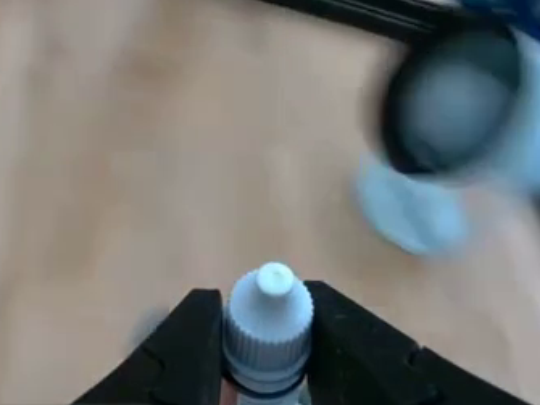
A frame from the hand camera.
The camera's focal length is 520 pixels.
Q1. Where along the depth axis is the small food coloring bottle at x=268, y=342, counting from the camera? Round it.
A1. Approximately 0.09 m.

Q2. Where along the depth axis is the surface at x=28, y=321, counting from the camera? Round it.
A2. Approximately 0.28 m.

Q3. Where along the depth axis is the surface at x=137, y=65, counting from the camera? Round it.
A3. Approximately 0.44 m.

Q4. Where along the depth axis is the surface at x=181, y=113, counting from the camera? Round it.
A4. Approximately 0.43 m.

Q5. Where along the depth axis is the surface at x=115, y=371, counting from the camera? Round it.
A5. Approximately 0.07 m.

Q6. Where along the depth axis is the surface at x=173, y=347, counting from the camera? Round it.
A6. Approximately 0.07 m.

